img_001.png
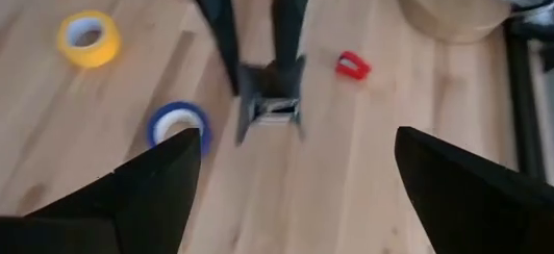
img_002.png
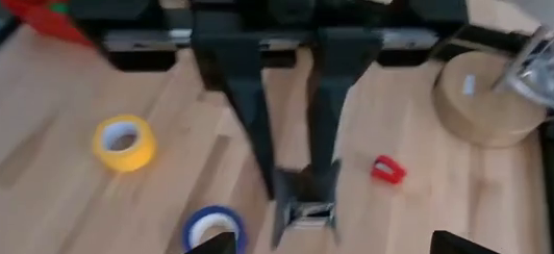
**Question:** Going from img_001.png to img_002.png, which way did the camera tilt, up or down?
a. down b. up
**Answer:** b. up

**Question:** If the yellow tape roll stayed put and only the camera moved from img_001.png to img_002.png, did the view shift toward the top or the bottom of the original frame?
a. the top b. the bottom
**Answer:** a. the top

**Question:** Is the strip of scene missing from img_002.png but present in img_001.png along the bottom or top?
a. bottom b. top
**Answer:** a. bottom

